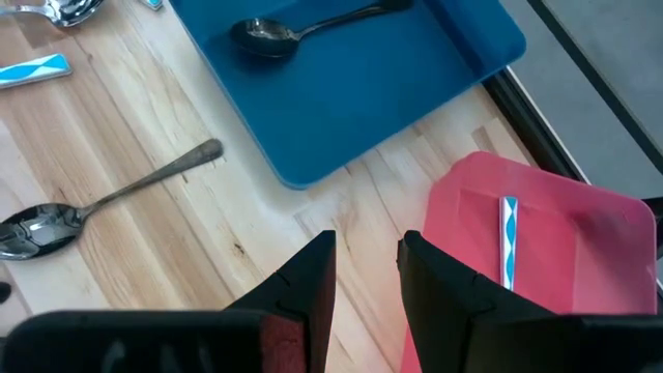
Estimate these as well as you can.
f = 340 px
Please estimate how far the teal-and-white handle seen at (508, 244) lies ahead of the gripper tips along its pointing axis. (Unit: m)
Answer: 0.187 m
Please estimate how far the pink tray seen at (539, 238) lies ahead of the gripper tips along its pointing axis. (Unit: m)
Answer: 0.199 m
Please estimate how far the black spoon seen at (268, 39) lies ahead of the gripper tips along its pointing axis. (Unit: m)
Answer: 0.228 m
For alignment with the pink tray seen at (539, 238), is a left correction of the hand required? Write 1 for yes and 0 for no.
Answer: 0
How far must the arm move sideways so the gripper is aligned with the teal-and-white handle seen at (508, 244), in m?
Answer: 0.155 m to the right
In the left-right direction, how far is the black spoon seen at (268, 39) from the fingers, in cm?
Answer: 7.1 cm to the left
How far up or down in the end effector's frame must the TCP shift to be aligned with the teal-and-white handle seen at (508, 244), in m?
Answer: 0.109 m down
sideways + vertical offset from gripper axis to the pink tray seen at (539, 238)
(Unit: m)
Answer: 0.192 m to the right, 0.109 m down
